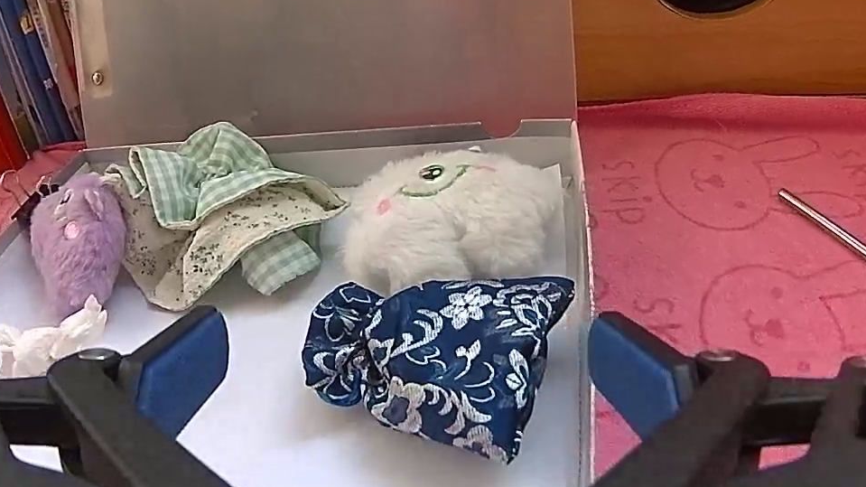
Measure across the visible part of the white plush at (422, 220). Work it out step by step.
Physical size ≈ 9.6 cm
Endpoints: (342, 232), (563, 201)
Size in the image = √((563 - 342)² + (232 - 201)²) = 223 px
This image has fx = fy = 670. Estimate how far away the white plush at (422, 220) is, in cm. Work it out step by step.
Depth = focal length × physical size / size in the image = 670 × 9.6 / 223 = 28.8 cm
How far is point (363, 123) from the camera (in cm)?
37.9
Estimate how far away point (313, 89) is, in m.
0.382
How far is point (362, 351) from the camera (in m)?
0.225
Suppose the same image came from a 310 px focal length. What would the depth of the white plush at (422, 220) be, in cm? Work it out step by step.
Depth = focal length × physical size / size in the image = 310 × 9.6 / 223 = 13.3 cm
